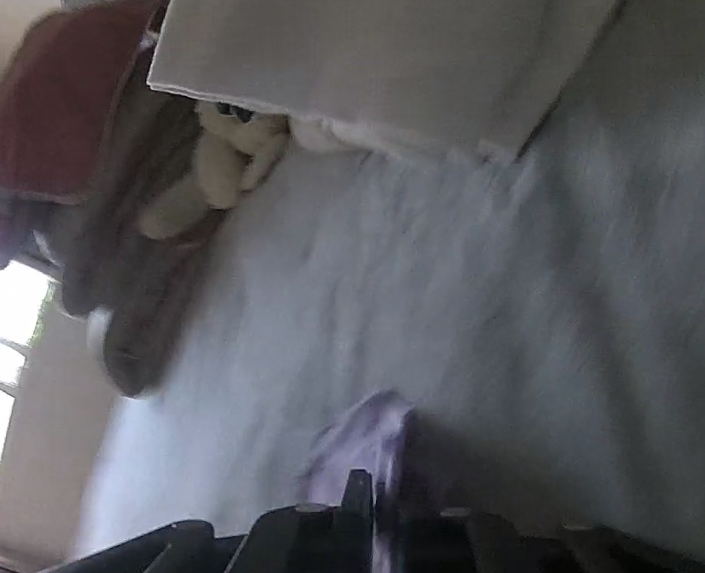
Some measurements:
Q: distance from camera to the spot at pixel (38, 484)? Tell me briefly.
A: 88.4 inches, roughly.
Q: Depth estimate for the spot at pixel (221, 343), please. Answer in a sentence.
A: Its depth is about 19.5 inches.
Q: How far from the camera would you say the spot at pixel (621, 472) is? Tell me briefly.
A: Estimated at 3.7 inches.
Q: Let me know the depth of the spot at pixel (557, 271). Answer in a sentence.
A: The spot at pixel (557, 271) sits about 5.3 inches away.
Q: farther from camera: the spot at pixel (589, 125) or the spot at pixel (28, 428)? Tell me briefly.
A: The spot at pixel (28, 428), I'd say.
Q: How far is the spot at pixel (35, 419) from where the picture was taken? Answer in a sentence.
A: It's roughly 89.0 inches from the lens.
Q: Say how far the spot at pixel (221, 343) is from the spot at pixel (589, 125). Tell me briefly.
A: Just about 16.2 inches.
